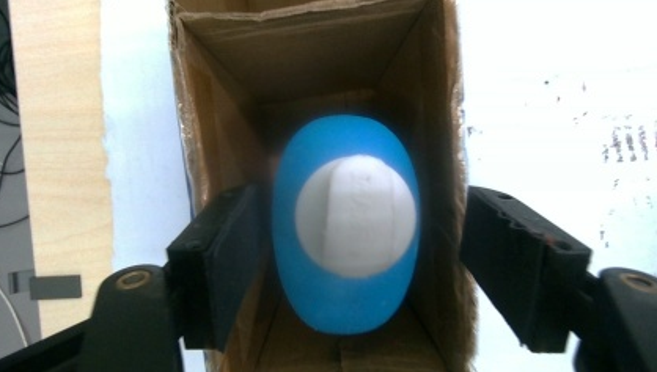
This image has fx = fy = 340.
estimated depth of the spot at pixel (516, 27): 10.9 inches
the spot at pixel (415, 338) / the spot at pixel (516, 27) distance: 10.3 inches
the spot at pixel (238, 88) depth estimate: 7.3 inches
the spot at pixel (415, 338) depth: 5.8 inches
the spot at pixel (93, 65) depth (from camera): 10.9 inches
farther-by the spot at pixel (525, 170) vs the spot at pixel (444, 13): 6.5 inches
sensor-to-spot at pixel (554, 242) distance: 2.7 inches
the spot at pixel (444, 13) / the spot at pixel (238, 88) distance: 4.5 inches
